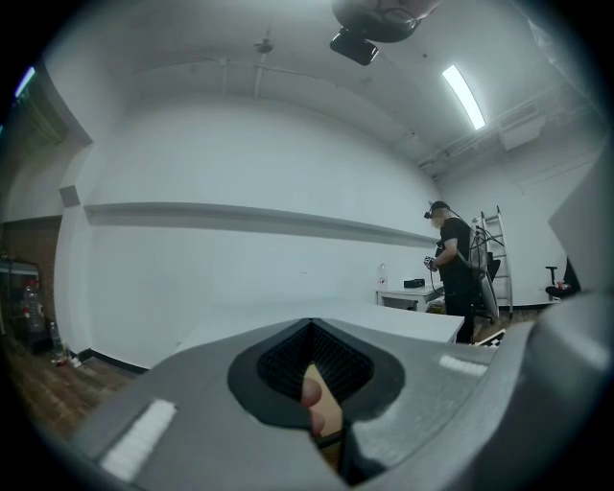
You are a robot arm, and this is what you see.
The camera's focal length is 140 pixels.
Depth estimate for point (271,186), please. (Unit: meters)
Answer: 1.07 m
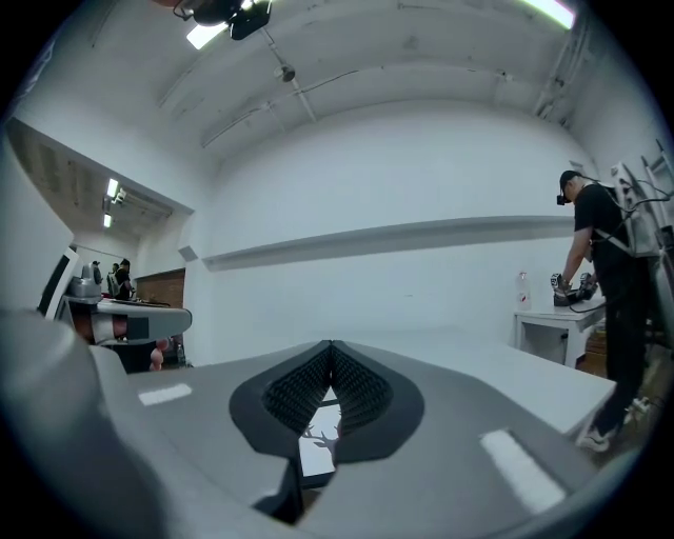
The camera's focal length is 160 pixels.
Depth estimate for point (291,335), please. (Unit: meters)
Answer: 1.22 m
